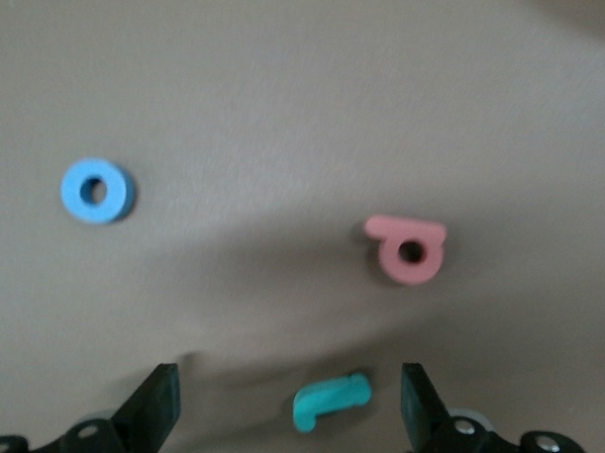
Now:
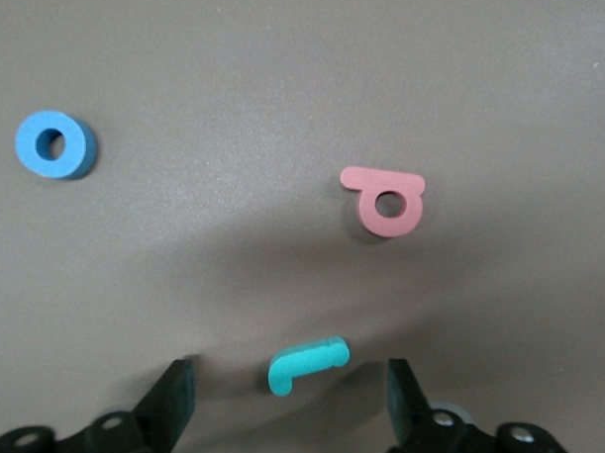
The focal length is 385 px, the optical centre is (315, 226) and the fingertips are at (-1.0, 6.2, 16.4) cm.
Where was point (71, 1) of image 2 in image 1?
[116, 57]
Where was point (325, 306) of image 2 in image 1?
[344, 336]
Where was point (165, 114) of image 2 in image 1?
[200, 160]
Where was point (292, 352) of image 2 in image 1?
[316, 390]
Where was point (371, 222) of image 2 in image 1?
[394, 269]
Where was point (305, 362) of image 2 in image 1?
[328, 399]
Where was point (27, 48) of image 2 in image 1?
[74, 100]
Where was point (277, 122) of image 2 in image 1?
[306, 169]
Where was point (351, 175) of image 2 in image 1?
[375, 222]
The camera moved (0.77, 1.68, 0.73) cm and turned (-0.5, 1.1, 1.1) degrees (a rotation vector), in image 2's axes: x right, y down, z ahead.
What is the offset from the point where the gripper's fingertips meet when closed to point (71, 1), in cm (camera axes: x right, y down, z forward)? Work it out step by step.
Same point in image 1: (116, 57)
Lens distortion: small
With the camera's turn undone = (116, 57) rotated by (0.5, -1.1, -1.1) degrees = (102, 55)
Parallax in y = 55 - 1 = 54 px
Pixels from centre = 55 - 226 = -171 px
Depth = (focal length × move down - pixels from centre × move ahead) / parallax = (385 × 1.68 - (-171) × 0.73) / 54 = (646.8 - (-124.83)) / 54 = 771.63 / 54 = 14.3 cm
Right of the camera = (x - centre x) × depth / focal length = (71 - 315) × 14.3 / 385 = -9.1 cm
Down from the camera = (y - centre y) × depth / focal length = (1 - 226) × 14.3 / 385 = -8.4 cm
From the fingertips = (right, down, depth) - fingertips = (-9.1, -8.4, 14.3) - (-1.0, 6.2, 16.4) = (-8.1, -14.6, -2.1) cm
Between the fingers? no
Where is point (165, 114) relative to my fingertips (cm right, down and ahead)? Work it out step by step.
Same point in image 1: (200, 160)
Lens distortion: small
With the camera's turn undone = (200, 160) rotated by (0.5, -1.1, -1.1) degrees = (190, 158)
Parallax in y = 158 - 114 = 44 px
Pixels from centre = 158 - 226 = -68 px
Depth = (focal length × move down - pixels from centre × move ahead) / parallax = (385 × 1.68 - (-68) × 0.73) / 44 = (646.8 - (-49.64)) / 44 = 696.44 / 44 = 15.8 cm
Right of the camera = (x - centre x) × depth / focal length = (165 - 315) × 15.8 / 385 = -6.2 cm
Down from the camera = (y - centre y) × depth / focal length = (114 - 226) × 15.8 / 385 = -4.6 cm
From the fingertips = (right, down, depth) - fingertips = (-6.2, -4.6, 15.8) - (-1.0, 6.2, 16.4) = (-5.2, -10.8, -0.6) cm
Between the fingers? no
